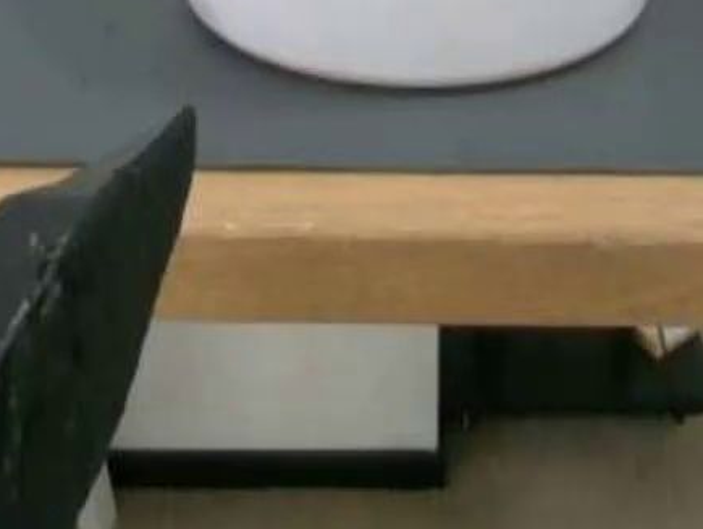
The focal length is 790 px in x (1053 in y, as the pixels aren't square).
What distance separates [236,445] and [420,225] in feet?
3.259

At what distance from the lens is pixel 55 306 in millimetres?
92

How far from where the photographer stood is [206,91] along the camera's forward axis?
27.7cm

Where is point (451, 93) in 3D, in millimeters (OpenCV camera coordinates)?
(35, -45, 270)

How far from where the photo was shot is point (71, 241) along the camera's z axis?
96 mm

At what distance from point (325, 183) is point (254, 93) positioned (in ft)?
0.165

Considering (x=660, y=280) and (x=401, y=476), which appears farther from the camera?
(x=401, y=476)

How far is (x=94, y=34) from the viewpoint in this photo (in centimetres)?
31.0

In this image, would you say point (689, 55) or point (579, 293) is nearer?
point (579, 293)

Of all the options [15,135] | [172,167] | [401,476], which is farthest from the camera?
[401,476]

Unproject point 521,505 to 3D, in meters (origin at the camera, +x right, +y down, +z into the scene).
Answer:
(0.245, 0.257, 1.140)

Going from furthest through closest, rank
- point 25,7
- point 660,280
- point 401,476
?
1. point 401,476
2. point 25,7
3. point 660,280

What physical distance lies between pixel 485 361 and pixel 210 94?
104.9 centimetres

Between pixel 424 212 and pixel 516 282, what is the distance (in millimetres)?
31

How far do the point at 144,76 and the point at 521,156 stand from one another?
0.136 metres

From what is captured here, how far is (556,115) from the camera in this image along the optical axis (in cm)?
25.8

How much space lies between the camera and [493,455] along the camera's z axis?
1206 mm

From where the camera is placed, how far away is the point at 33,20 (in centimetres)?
32.1

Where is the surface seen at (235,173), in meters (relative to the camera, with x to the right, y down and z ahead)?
(-0.035, -0.021, 0.247)

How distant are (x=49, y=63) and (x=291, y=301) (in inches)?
4.89

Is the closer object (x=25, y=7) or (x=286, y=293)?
(x=286, y=293)

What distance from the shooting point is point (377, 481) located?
117.8 cm

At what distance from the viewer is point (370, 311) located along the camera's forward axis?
23.9cm
